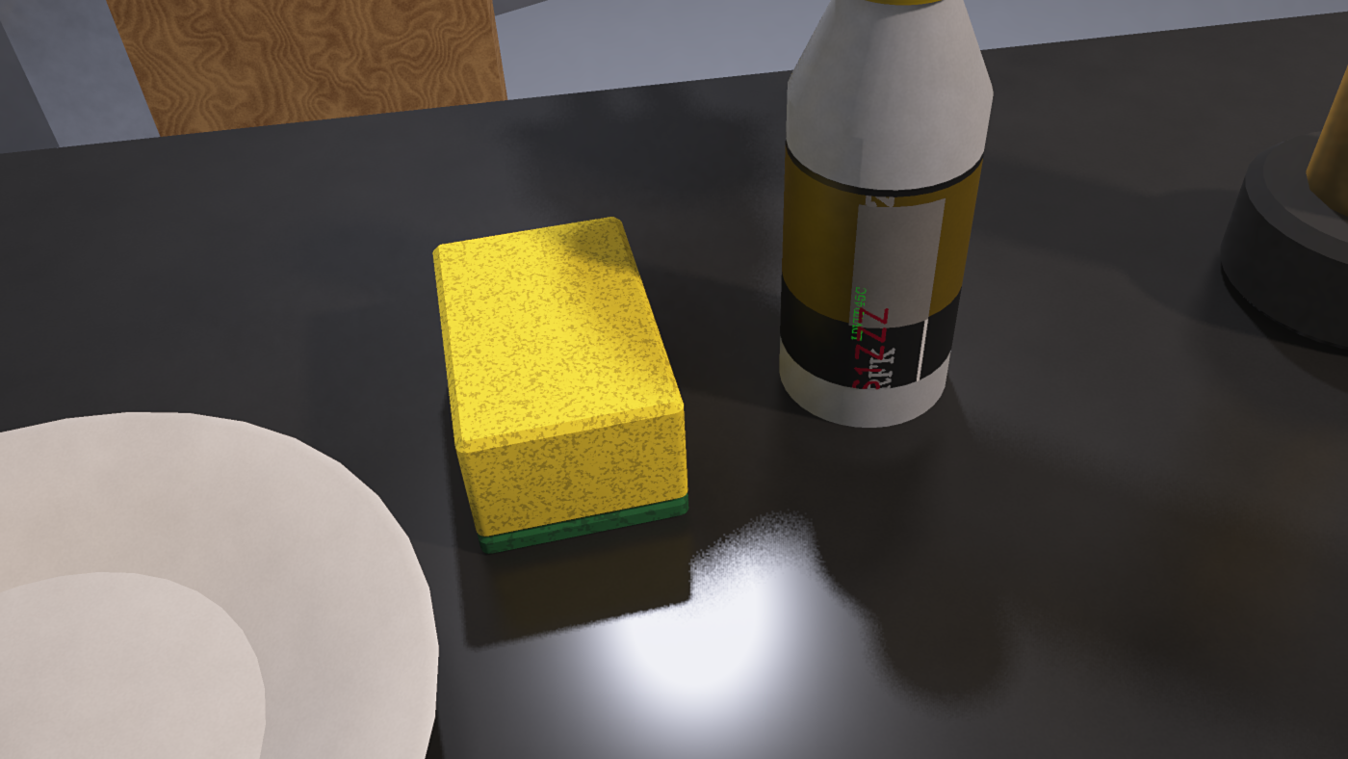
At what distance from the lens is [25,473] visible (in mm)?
298

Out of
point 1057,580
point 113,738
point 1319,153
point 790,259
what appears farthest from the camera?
point 1319,153

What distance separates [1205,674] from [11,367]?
1.155 ft

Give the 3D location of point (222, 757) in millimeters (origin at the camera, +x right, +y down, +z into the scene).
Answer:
(-99, 83, 248)

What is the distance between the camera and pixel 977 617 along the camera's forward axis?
10.68 inches

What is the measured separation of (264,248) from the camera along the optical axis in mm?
397

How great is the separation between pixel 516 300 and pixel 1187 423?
0.19m

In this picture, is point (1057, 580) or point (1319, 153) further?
point (1319, 153)

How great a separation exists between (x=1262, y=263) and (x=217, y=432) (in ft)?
1.00

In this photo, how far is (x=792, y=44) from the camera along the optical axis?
2.36 m

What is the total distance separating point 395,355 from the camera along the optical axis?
35.2 centimetres

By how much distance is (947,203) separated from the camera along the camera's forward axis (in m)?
0.27

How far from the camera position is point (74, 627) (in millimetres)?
275

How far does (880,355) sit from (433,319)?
5.81 inches

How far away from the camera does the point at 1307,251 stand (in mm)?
323

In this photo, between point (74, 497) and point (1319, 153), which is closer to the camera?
point (74, 497)

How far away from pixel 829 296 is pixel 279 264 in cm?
20.3

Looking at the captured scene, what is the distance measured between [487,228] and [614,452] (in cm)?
15.2

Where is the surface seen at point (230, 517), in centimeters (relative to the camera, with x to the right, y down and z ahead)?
(-11.4, 3.6, 29.0)

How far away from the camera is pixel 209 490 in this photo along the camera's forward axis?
0.29 meters

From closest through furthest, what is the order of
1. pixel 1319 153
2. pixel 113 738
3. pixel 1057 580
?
pixel 113 738
pixel 1057 580
pixel 1319 153

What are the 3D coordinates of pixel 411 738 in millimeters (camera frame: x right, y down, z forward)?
(-54, 74, 232)
